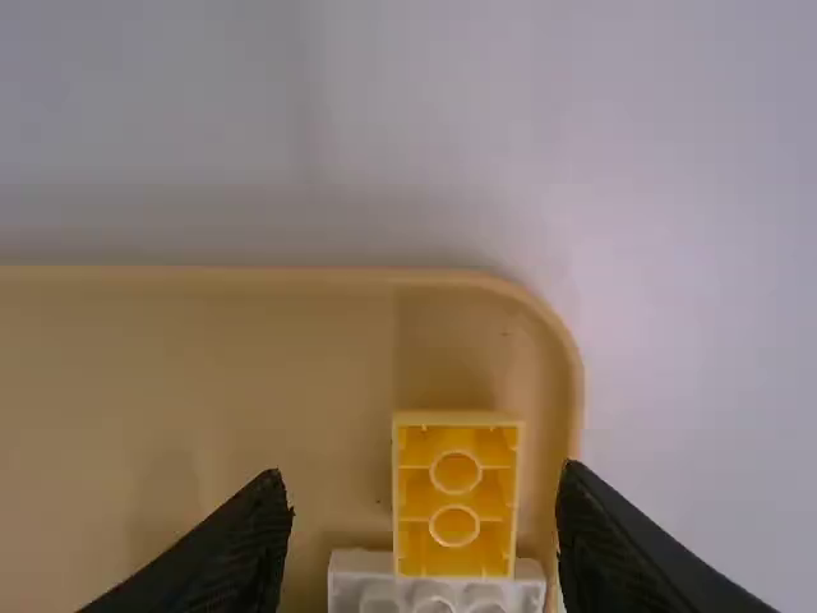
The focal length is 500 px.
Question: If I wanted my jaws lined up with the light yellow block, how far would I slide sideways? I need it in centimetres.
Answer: right by 0.9

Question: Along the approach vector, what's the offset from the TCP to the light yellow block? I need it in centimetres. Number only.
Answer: 3.2

